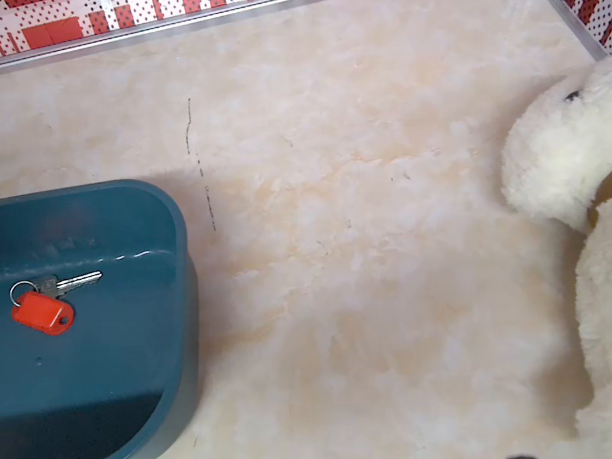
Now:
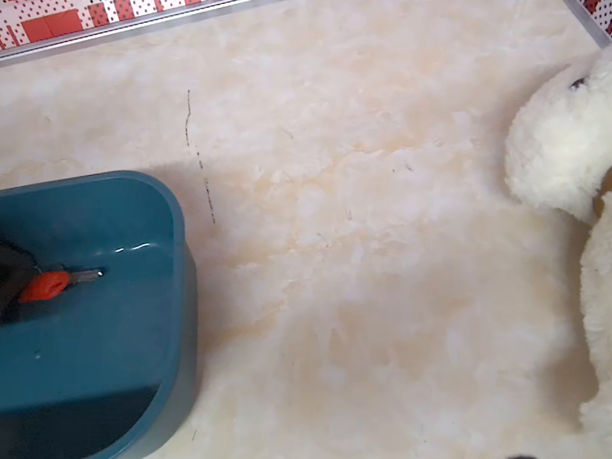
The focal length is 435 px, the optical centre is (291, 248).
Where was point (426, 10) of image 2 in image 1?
[423, 21]
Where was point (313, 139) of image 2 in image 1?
[312, 148]
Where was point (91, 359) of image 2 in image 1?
[92, 366]
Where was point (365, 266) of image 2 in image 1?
[364, 274]
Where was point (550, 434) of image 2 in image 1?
[547, 440]
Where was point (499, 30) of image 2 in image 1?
[495, 41]
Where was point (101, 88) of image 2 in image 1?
[102, 95]
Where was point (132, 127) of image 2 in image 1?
[133, 134]
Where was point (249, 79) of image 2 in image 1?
[249, 87]
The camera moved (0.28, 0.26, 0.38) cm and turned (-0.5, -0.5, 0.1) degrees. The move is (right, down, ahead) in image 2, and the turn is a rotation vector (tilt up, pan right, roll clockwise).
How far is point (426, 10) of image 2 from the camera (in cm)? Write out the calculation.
Match in image 1: (423, 21)
Lens distortion: small, but non-square pixels can throw off triangulation
Depth by eye: about 42.7 cm
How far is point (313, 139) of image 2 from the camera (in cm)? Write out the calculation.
Match in image 1: (312, 148)
Lens distortion: small, but non-square pixels can throw off triangulation
Depth by eye: about 36.4 cm
